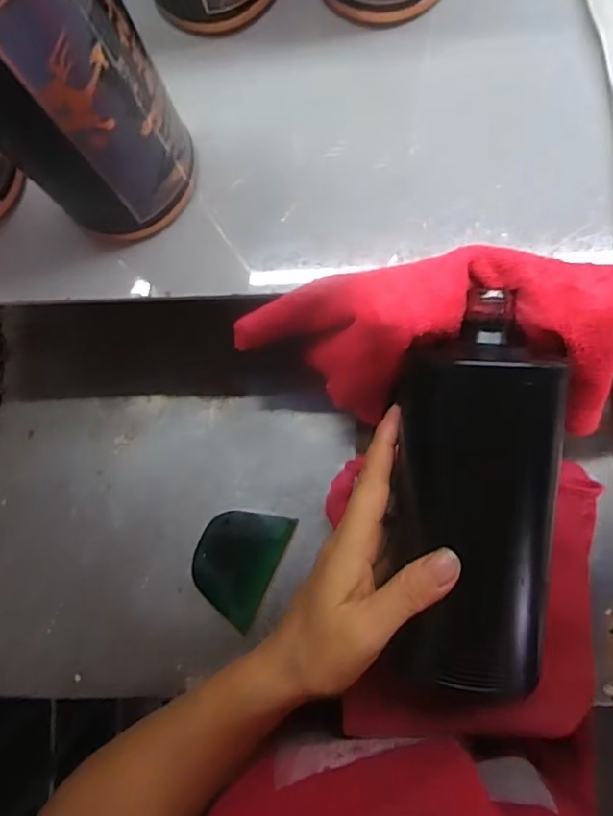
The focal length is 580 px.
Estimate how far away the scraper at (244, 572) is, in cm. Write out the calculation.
Endpoints: (293, 518), (241, 634)
True size ≈ 8.9 cm
Size in the image = √((293 − 241)² + (634 − 518)²) = 127 px
Depth = focal length × true size / size in the image = 580 × 8.9 / 127 = 40.6 cm
